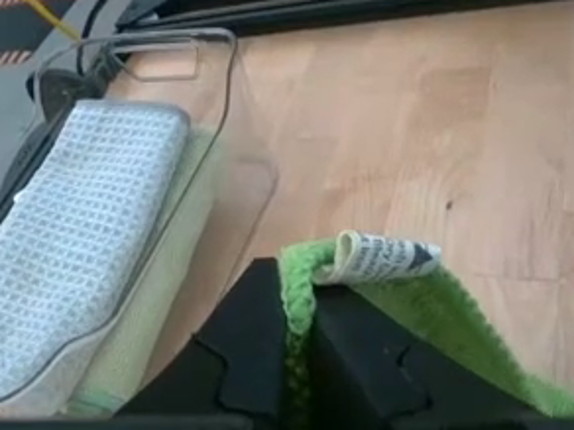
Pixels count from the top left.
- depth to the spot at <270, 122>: 19.3 inches.
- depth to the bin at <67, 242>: 13.8 inches.
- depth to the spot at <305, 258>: 3.9 inches.
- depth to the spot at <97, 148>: 15.2 inches.
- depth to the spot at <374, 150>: 17.1 inches.
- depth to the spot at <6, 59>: 103.4 inches.
